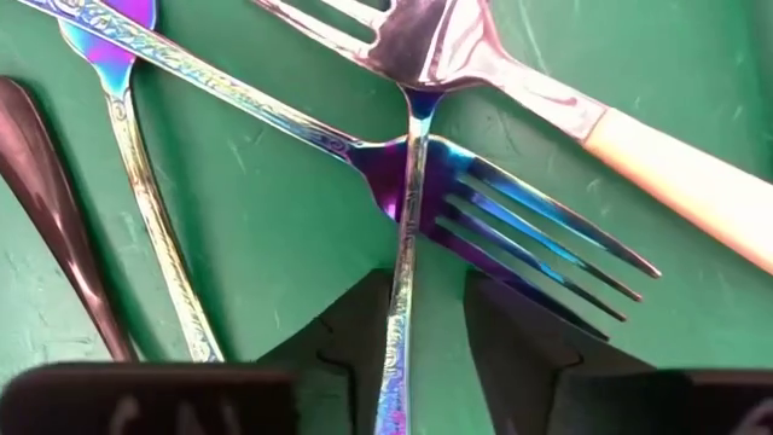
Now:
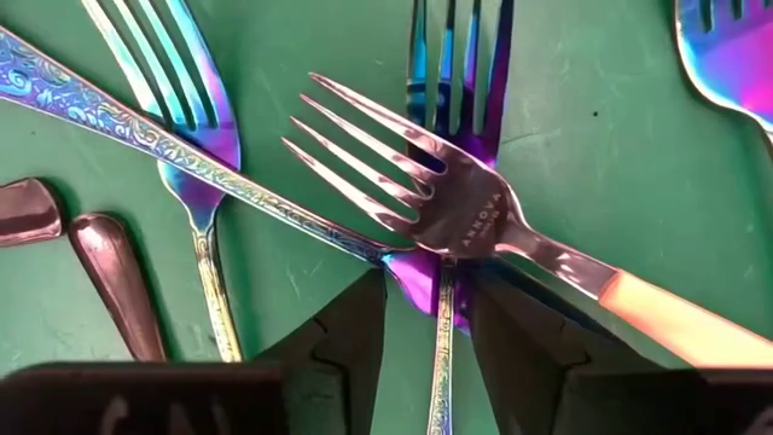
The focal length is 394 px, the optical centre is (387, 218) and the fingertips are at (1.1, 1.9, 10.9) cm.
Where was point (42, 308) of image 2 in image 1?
out of view
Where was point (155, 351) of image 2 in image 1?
[80, 248]
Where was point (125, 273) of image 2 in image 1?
[31, 150]
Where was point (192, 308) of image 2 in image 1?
[119, 194]
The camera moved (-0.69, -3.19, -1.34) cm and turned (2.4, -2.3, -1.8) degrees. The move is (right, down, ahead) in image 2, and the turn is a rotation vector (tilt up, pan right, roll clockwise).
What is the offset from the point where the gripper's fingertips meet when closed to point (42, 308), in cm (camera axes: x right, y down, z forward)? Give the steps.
Same point in image 1: out of view, so can't triangulate
Estimated depth ≈ 12.6 cm
Right of the camera ≈ -11.2 cm
Down from the camera ≈ 2.9 cm
From the fingertips = (right, down, depth) - fingertips = (-11.2, 2.9, 12.6) - (1.1, 1.9, 10.9) = (-12.3, 1.0, 1.7) cm
If I closed now, would that point be between the fingertips? no
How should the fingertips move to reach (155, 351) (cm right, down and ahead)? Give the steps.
Same point in image 1: (80, 248)
Lens distortion: small
Without the rotation = (80, 248) rotated by (-2.4, 2.3, 1.8) degrees = (103, 254)
Disparity in y = 254 - 351 = -97 px
Pixels from centre = 254 - 218 = 36 px
Depth = (focal length × move down - pixels from centre × move ahead) / disparity = (394 × (-3.19) - 36 × (-1.34)) / (-97) = (-1256.86 - (-48.24)) / (-97) = -1208.62 / (-97) = 12.5 cm
Right of the camera = (x - centre x) × depth / focal length = (155 - 387) × 12.5 / 394 = -7.4 cm
Down from the camera = (y - centre y) × depth / focal length = (351 - 218) × 12.5 / 394 = 4.2 cm
From the fingertips = (right, down, depth) - fingertips = (-7.4, 4.2, 12.5) - (1.1, 1.9, 10.9) = (-8.5, 2.3, 1.6) cm
If I closed now, would that point be between the fingertips? no
